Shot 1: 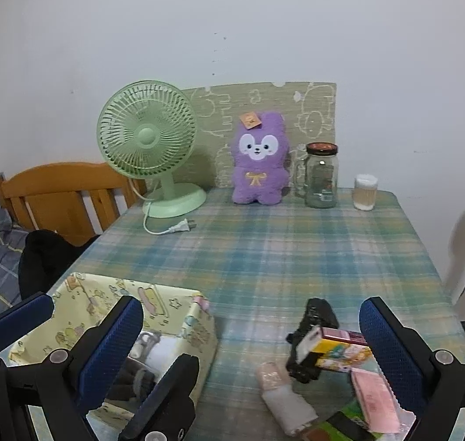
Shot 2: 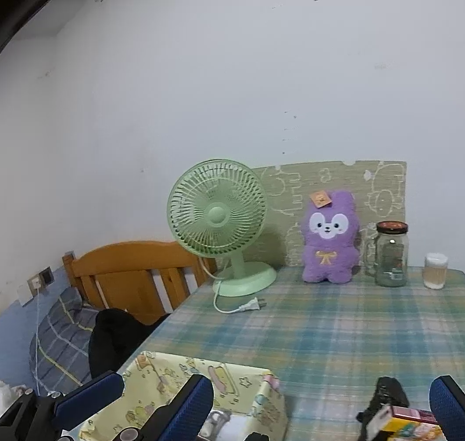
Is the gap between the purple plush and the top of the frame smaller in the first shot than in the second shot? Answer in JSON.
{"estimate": "yes"}
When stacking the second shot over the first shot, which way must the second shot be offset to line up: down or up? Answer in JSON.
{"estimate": "up"}
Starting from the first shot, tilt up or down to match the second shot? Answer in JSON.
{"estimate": "up"}
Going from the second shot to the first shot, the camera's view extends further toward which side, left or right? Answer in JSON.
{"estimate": "right"}
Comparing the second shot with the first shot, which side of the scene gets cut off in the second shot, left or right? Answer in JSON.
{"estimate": "right"}
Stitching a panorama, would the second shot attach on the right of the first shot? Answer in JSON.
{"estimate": "no"}
